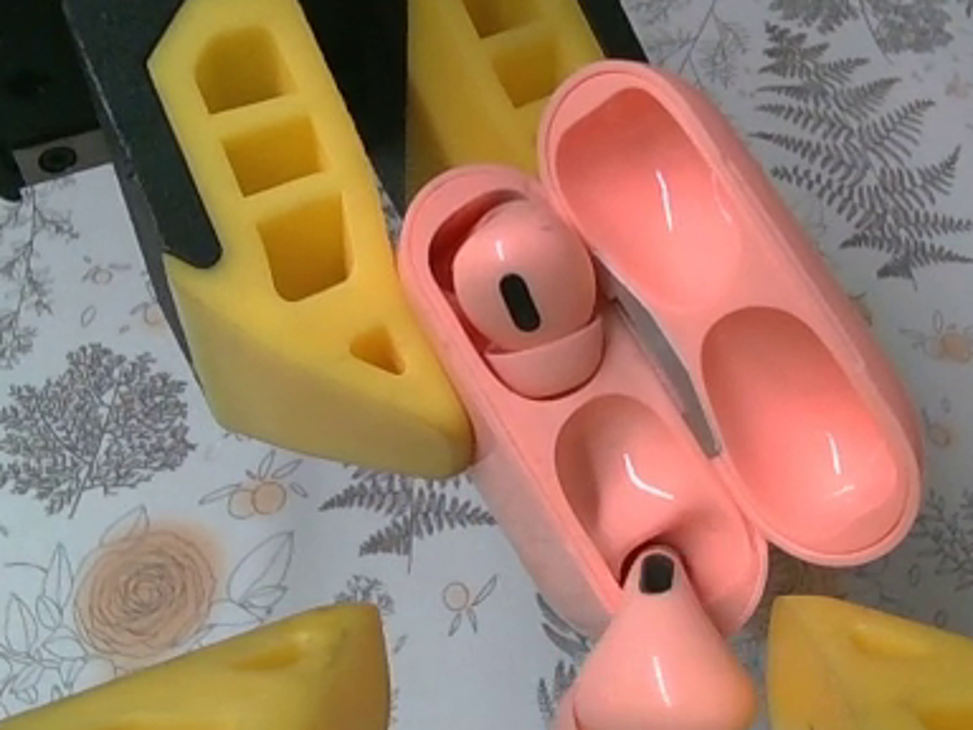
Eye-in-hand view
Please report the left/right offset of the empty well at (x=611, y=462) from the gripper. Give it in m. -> Just about 0.004 metres to the right.
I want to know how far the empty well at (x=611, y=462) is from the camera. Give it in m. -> 0.105 metres or so.
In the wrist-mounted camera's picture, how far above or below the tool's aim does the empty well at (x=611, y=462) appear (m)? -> Should be 0.009 metres up.
